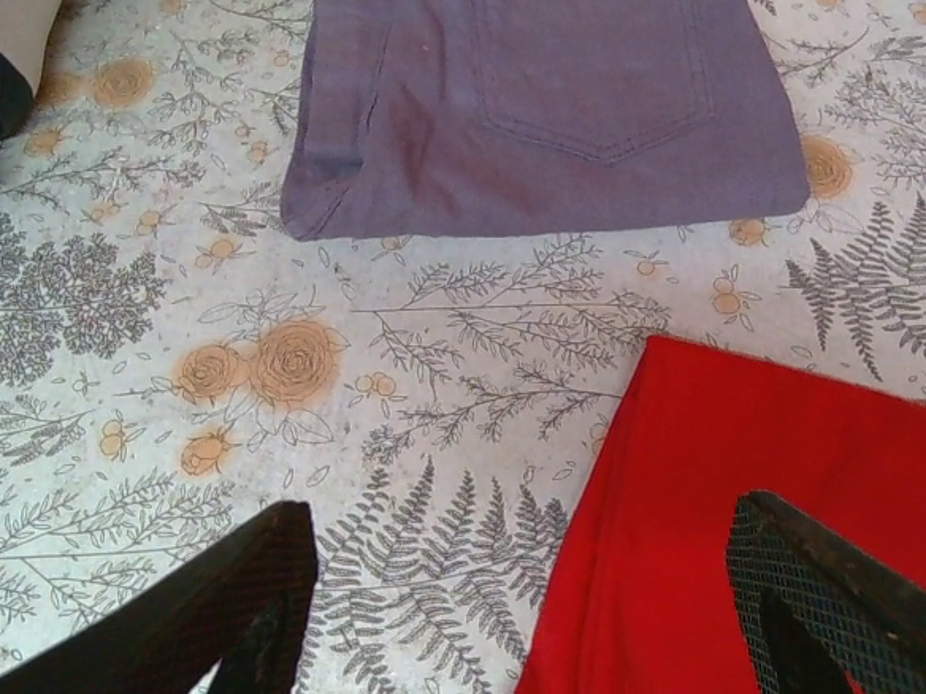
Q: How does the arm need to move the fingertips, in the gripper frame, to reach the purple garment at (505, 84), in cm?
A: 0.6 centimetres to the left / 3.6 centimetres up / 27.6 centimetres forward
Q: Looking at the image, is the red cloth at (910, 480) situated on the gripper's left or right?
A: right
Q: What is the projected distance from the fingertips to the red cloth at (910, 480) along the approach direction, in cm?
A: 12.4 centimetres
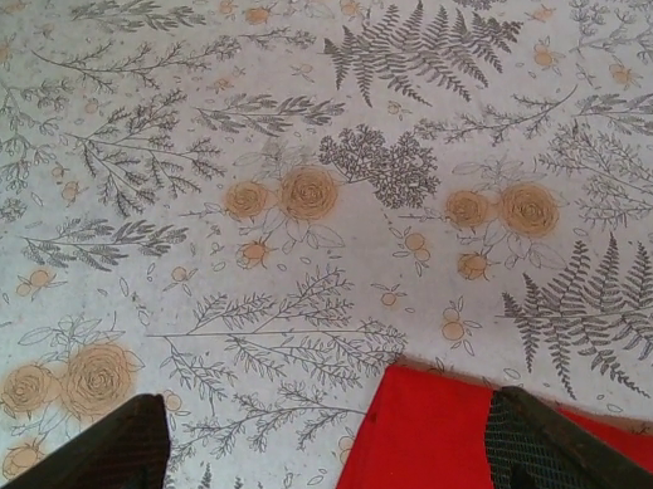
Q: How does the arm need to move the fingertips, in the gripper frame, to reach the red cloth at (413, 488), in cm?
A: 4.6 centimetres to the right / 14.9 centimetres down / 9.7 centimetres forward
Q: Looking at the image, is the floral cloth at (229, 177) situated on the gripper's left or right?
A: left
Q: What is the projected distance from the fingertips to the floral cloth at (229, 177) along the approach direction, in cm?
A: 24.7 centimetres
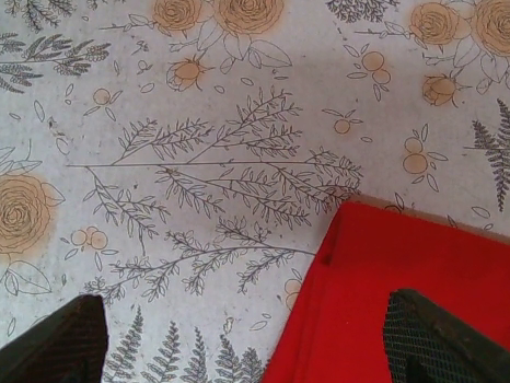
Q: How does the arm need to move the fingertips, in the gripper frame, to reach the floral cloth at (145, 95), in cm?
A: 5.3 centimetres to the left / 0.3 centimetres up / 15.4 centimetres forward
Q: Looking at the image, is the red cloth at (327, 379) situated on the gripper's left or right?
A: right
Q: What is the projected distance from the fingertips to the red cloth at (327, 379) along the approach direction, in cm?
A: 5.5 centimetres
